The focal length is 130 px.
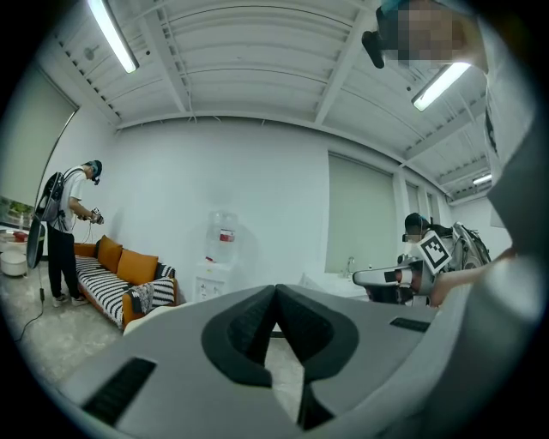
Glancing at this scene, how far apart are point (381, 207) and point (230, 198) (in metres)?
2.264

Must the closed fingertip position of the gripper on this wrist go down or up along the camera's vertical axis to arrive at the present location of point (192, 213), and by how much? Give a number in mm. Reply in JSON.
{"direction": "up", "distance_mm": 111}

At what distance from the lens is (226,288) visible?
92.7 cm

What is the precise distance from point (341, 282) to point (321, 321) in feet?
4.495

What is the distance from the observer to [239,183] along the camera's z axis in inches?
55.49

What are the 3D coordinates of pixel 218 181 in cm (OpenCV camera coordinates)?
(-61.8, -42.7, 139.5)

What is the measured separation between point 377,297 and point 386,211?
2329mm

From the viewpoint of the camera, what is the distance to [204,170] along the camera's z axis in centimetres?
140.7

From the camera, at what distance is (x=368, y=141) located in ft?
4.961

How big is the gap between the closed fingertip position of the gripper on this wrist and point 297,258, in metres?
1.286

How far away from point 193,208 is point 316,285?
145.8 centimetres

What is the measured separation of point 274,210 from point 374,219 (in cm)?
155.9

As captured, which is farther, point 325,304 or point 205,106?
point 205,106

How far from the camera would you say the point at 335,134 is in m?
1.545

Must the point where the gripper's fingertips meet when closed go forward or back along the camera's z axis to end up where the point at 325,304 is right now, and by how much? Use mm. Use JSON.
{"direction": "back", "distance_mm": 49}

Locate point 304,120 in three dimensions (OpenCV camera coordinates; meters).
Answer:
(0.425, -1.295, 1.437)

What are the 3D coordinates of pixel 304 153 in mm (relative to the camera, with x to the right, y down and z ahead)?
(435, -860, 1562)

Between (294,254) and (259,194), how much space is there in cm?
75.5

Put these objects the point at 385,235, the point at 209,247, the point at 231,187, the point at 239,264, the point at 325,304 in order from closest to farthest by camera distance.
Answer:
the point at 325,304
the point at 209,247
the point at 239,264
the point at 231,187
the point at 385,235

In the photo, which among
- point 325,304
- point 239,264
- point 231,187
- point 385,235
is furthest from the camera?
point 385,235

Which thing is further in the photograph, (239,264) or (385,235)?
(385,235)

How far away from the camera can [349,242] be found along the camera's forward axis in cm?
153.8

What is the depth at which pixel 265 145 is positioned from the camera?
1.532m

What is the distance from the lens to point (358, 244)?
5.085ft

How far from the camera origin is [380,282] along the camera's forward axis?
0.539 ft

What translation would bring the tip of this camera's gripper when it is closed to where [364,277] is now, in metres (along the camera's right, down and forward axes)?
(0.155, 0.051, 0.076)

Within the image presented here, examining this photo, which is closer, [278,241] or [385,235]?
[278,241]
